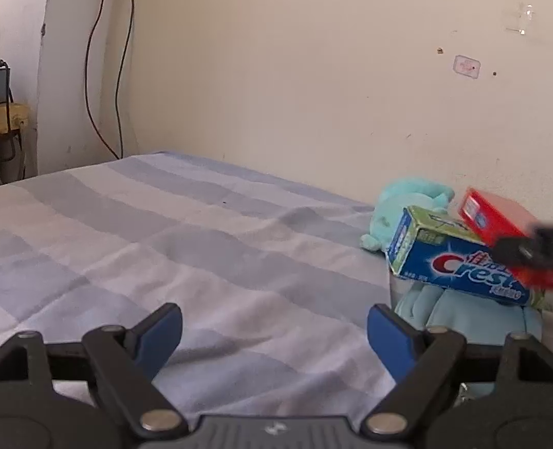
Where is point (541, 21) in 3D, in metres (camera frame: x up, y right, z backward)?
(0.262, 0.342, -0.354)

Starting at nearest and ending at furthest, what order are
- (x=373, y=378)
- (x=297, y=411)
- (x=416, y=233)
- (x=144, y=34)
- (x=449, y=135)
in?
(x=297, y=411) → (x=373, y=378) → (x=416, y=233) → (x=449, y=135) → (x=144, y=34)

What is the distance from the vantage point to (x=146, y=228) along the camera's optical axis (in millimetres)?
317

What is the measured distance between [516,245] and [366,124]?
34.4 centimetres

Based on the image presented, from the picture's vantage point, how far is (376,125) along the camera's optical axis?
0.482 metres

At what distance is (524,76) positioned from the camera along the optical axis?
1.277 feet

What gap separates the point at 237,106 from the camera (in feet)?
1.768

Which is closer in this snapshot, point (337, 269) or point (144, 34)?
point (337, 269)

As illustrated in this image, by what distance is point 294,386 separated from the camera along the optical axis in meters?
0.181

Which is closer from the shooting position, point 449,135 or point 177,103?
point 449,135

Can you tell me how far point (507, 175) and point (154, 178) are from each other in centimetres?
45.3

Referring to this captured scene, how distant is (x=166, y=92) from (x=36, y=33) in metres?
0.242

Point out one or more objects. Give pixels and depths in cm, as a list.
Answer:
- cream wall (334, 45): 46.5 cm
- long toothpaste box (453, 266): 23.2 cm
- bed (190, 250): 29.4 cm

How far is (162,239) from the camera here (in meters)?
0.303

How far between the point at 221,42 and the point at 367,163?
10.81 inches

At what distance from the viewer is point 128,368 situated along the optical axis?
7.6 cm

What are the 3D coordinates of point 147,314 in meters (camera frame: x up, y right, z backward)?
(-0.053, -0.076, -0.214)

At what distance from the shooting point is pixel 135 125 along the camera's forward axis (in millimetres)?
609
